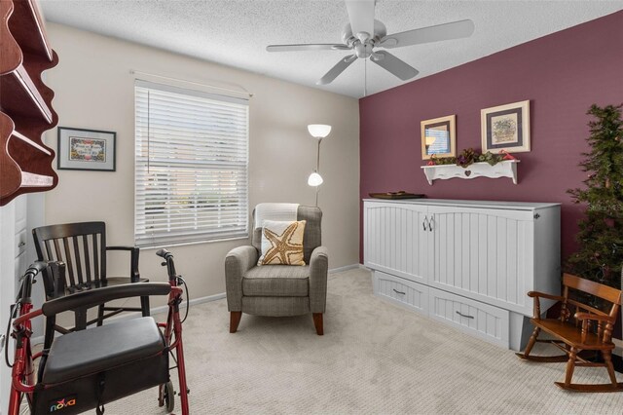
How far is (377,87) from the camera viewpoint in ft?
13.3

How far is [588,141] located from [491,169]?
76cm

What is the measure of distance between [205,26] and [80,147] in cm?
145

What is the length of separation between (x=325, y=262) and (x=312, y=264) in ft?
0.35

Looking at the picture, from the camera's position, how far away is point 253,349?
2.35 meters

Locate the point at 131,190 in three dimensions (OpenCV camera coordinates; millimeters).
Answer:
(-1661, -158, 2896)

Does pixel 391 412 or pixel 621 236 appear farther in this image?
pixel 621 236

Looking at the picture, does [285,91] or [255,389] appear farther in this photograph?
[285,91]

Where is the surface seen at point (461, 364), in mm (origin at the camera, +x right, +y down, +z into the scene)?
(1036, 1083, 2158)

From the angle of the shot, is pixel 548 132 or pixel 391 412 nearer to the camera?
pixel 391 412

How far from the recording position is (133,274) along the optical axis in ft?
7.98

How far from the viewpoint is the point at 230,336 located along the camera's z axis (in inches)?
101

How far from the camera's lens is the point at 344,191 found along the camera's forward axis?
14.7 feet

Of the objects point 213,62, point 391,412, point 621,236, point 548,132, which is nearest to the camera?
point 391,412

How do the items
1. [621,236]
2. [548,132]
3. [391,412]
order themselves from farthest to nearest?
[548,132] → [621,236] → [391,412]

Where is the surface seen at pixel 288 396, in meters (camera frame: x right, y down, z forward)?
(-0.13, 1.10, 1.82)

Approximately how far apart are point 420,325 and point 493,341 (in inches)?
22.1

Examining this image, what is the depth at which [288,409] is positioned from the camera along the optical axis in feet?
5.61

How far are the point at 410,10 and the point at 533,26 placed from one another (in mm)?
1119

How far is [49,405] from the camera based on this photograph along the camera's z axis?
105 cm

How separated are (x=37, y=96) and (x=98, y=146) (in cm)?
167

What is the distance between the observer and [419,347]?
240 cm

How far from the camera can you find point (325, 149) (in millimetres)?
4262
